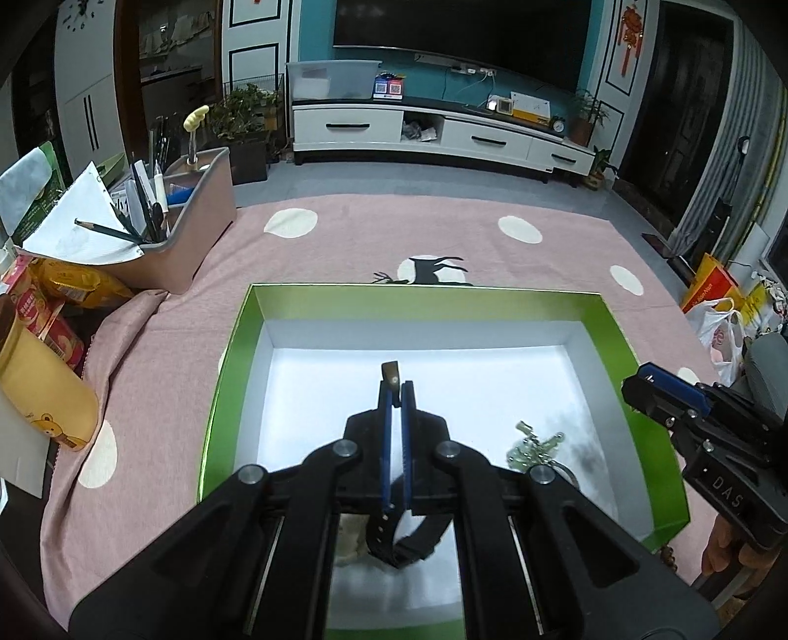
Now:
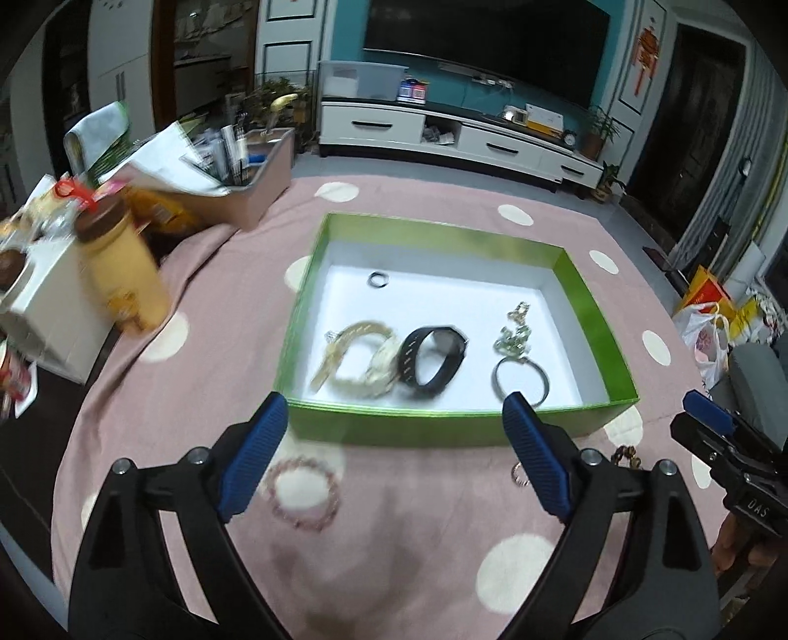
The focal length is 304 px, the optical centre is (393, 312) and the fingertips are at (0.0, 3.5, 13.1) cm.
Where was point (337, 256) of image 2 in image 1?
[280, 337]
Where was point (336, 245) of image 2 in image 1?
[274, 324]
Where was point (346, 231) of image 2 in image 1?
[283, 305]
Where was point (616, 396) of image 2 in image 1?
[662, 518]
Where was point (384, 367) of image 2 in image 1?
[349, 545]
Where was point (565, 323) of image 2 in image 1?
[596, 389]
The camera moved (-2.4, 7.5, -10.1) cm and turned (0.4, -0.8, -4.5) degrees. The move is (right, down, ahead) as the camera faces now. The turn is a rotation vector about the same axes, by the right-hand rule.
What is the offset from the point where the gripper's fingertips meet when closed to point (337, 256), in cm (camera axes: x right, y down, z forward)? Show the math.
In image 1: (280, 337)
Lens distortion: small
With the camera's turn undone = (280, 337) rotated by (-0.4, 0.8, 4.5) degrees = (283, 330)
Disparity in y = 330 - 256 = 74 px
Pixels from centre = 330 - 312 = 18 px
Depth = (focal length * move down - pixels from centre * move ahead) / disparity = (304 * 7.5 - 18 * (-10.1)) / 74 = (2280 - (-181.8)) / 74 = 2461.8 / 74 = 33.3 cm
Right of the camera ~ -6.4 cm
Down from the camera ~ -6.3 cm
From the fingertips = (right, down, depth) - fingertips = (-6.4, -6.3, 33.3) - (0.0, 3.5, 13.1) = (-6.4, -9.8, 20.2) cm
Would closing now pinch that exact spot? no
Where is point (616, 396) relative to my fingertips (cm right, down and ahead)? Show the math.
In image 1: (662, 518)
Lens distortion: too large to triangulate
Estimated depth ~ 20.7 cm
Right of the camera ~ 19.7 cm
Down from the camera ~ 7.5 cm
From the fingertips = (right, down, depth) - fingertips = (19.7, 7.5, 20.7) - (0.0, 3.5, 13.1) = (19.7, 4.0, 7.6) cm
Would closing now pinch that exact spot? no
